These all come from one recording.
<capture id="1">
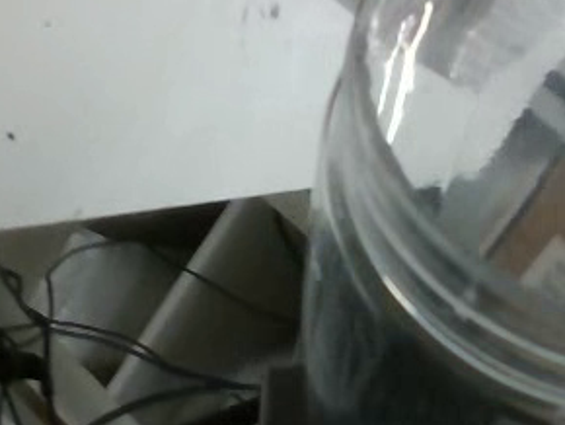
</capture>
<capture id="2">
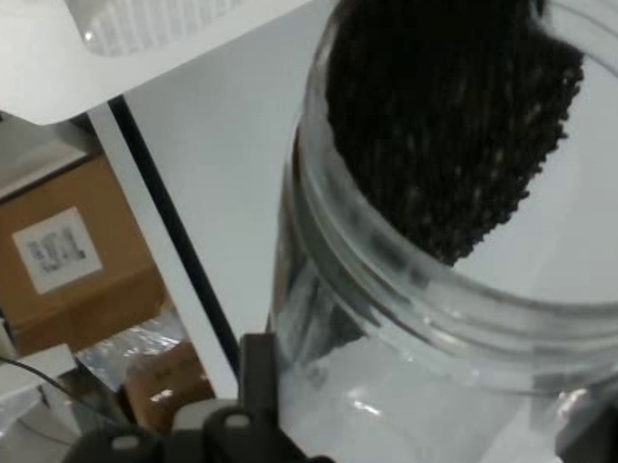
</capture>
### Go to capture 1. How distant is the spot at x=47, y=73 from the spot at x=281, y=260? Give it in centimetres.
105.8 centimeters

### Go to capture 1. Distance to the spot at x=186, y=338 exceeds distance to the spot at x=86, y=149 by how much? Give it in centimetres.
107.9 centimeters

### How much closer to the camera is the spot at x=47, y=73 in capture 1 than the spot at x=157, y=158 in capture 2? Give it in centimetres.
62.3 centimeters

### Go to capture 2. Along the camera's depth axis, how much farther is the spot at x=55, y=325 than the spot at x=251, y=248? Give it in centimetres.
32.8 centimeters

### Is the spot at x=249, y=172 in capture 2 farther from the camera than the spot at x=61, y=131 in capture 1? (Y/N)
Y

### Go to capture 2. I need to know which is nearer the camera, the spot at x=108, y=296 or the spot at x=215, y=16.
the spot at x=215, y=16

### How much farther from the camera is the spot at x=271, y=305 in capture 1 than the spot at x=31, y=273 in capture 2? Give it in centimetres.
20.1 centimeters

